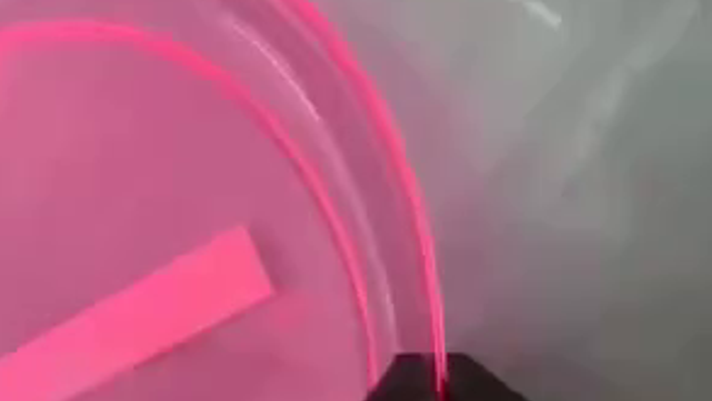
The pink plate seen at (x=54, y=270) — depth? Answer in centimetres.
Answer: 14
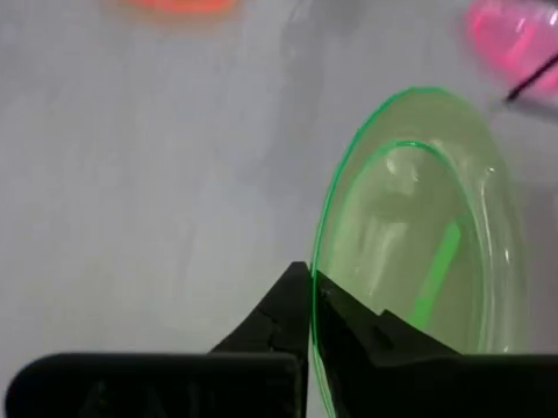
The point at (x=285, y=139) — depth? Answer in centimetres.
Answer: 32
